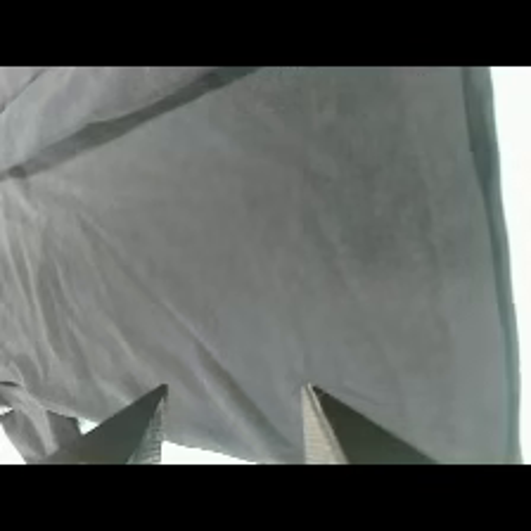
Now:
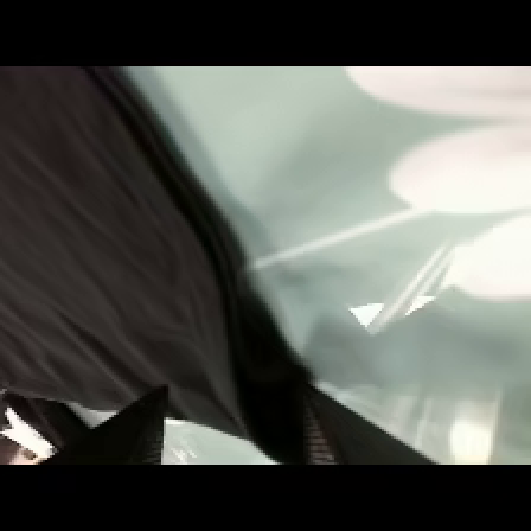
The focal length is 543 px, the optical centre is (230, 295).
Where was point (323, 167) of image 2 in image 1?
out of view
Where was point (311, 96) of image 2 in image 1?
out of view
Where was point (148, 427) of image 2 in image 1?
on the gripper
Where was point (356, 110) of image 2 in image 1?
out of view
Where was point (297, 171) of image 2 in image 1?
out of view
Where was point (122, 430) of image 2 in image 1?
on the gripper
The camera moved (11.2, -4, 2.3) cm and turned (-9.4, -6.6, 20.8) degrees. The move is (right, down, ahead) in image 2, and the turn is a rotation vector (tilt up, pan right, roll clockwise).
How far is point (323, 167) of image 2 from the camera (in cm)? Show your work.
In image 1: out of view, so can't triangulate
Depth by eye ≈ 11.9 cm
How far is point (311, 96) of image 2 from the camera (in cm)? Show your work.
In image 1: out of view, so can't triangulate
Depth by eye ≈ 10.9 cm
